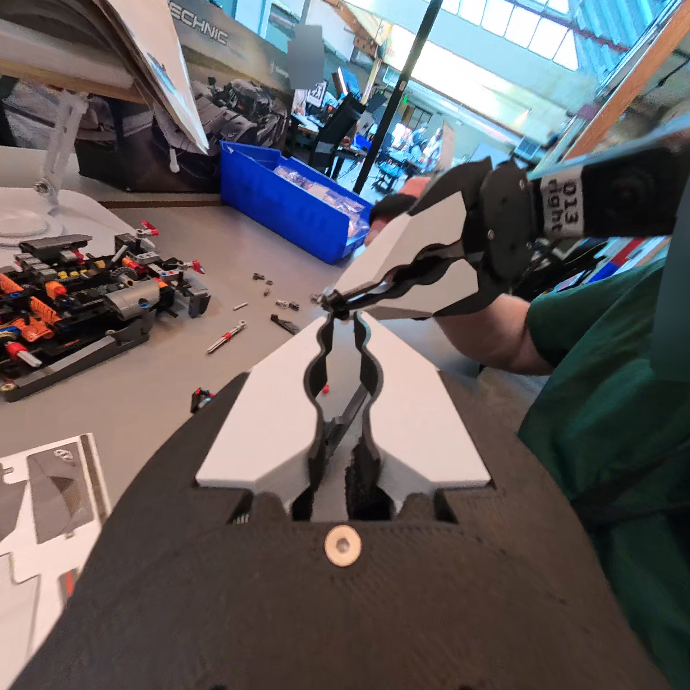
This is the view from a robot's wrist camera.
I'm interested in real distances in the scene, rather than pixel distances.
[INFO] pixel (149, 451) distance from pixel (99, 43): 35.0 centimeters
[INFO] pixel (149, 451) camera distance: 20.9 centimeters
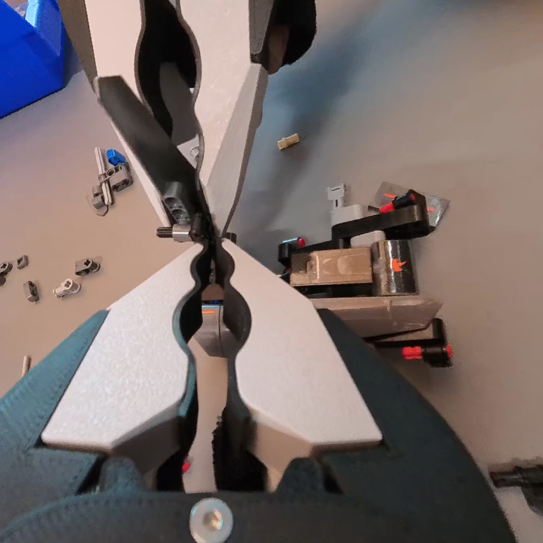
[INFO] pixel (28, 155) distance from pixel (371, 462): 33.3 centimeters
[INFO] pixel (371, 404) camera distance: 7.4 centimeters
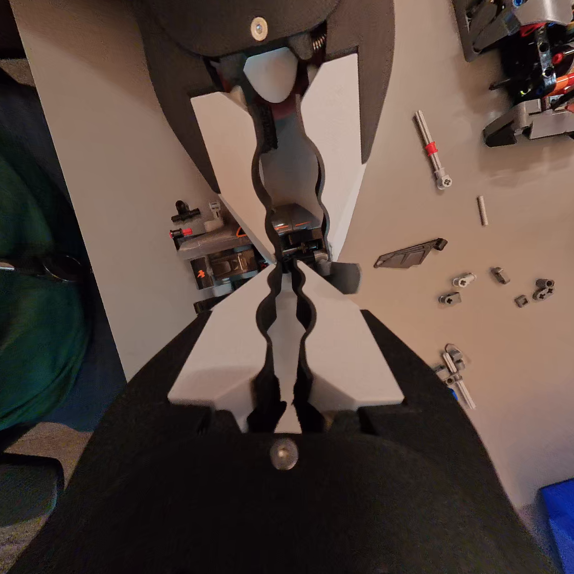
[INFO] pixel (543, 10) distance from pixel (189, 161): 24.8 centimeters
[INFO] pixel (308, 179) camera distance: 19.9 centimeters
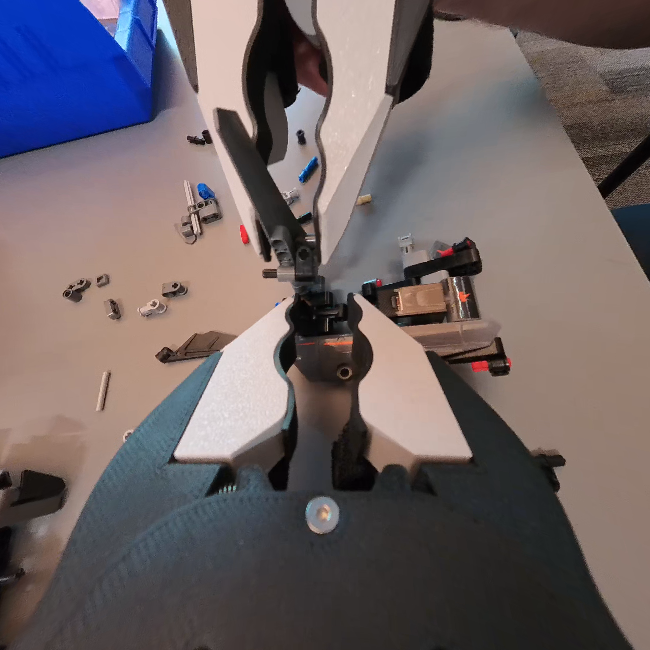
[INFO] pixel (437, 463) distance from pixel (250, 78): 13.7 centimeters
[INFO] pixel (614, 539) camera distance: 12.0 centimeters
